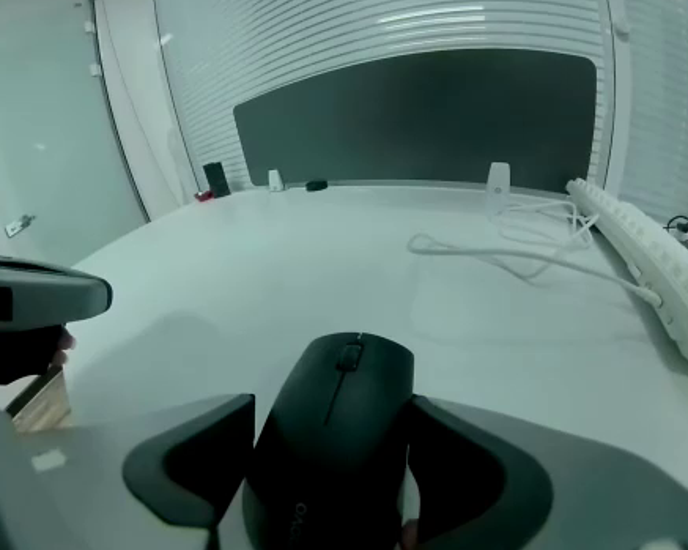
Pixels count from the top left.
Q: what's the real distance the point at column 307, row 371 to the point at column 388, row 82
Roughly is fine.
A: 0.48 m
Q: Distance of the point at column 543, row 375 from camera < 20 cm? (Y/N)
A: Y
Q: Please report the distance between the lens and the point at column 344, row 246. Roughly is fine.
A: 0.27 m
